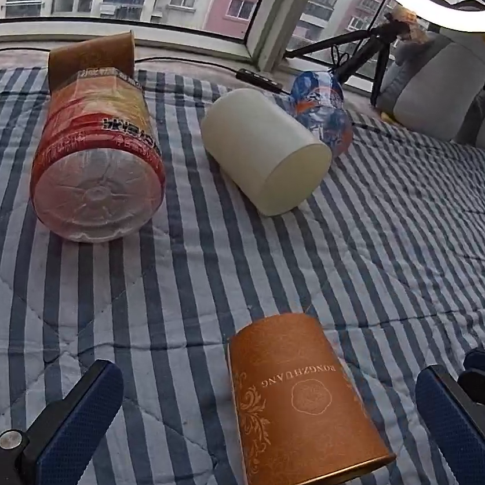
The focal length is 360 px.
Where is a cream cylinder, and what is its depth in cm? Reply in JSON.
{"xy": [266, 152], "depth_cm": 24.4}
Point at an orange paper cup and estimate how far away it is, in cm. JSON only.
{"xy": [308, 434], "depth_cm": 13.1}
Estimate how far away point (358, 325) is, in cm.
25.9
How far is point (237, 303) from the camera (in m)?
0.236
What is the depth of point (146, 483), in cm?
14.4
